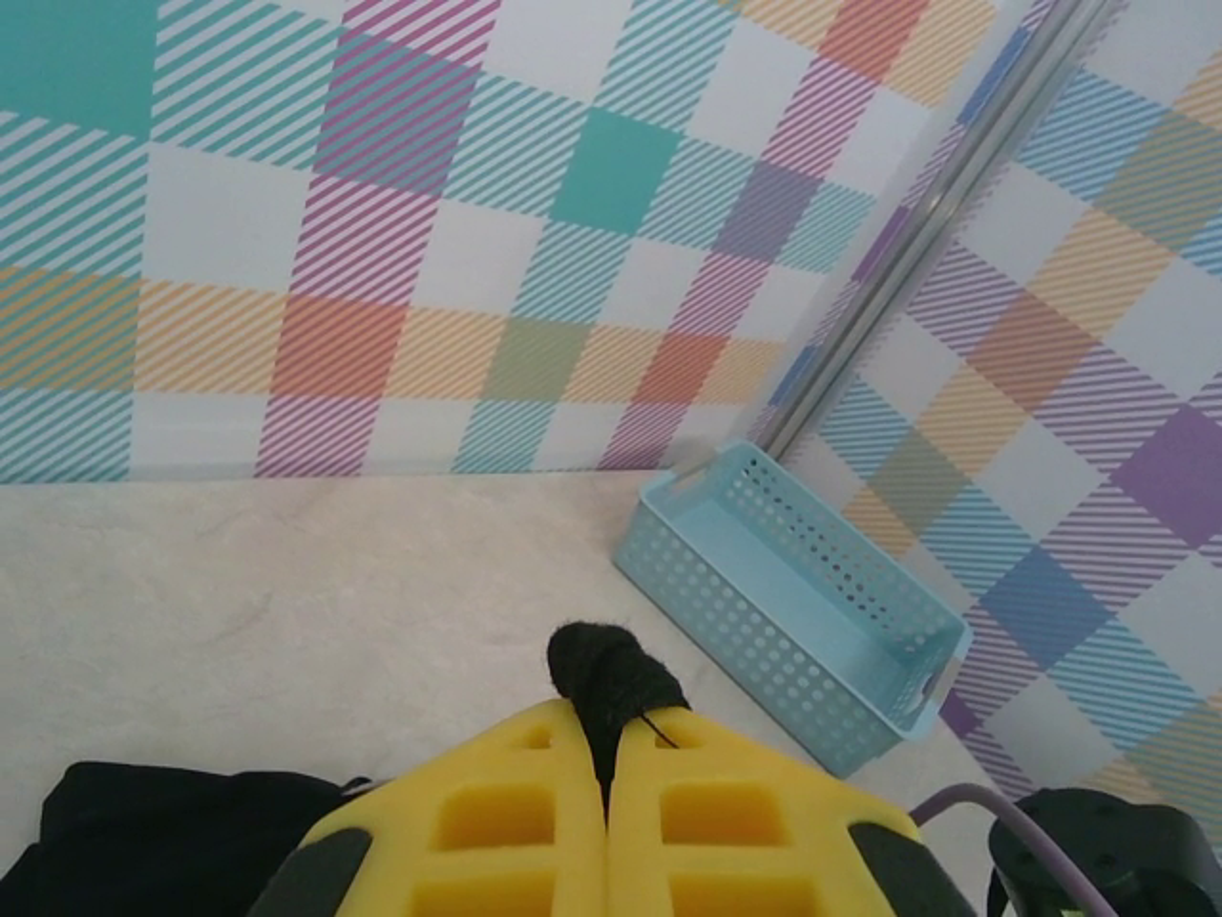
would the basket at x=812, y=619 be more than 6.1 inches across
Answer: yes
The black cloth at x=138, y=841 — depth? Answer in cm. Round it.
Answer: 37 centimeters
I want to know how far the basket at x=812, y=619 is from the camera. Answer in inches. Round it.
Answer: 29 inches
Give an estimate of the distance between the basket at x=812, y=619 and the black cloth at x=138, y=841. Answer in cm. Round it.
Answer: 58 centimeters
